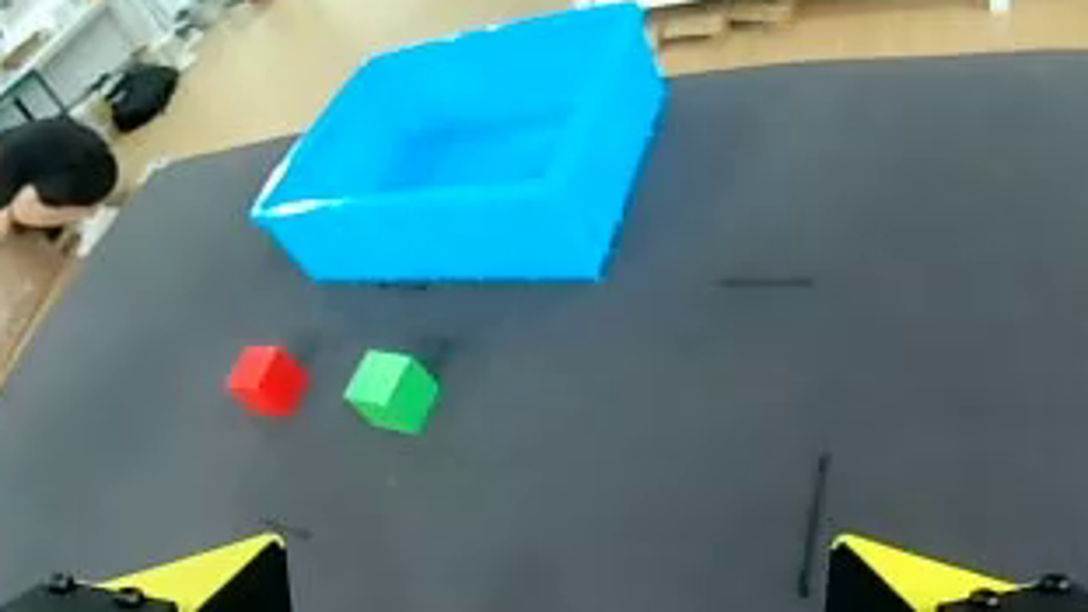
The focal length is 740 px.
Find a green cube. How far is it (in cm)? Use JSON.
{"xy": [393, 389], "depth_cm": 35.4}
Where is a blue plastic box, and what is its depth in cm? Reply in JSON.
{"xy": [477, 152], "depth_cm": 51.4}
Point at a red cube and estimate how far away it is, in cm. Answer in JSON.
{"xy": [267, 379], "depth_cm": 40.4}
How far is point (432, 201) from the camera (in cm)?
37.0
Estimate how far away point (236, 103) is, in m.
2.898
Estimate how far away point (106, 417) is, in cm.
48.9
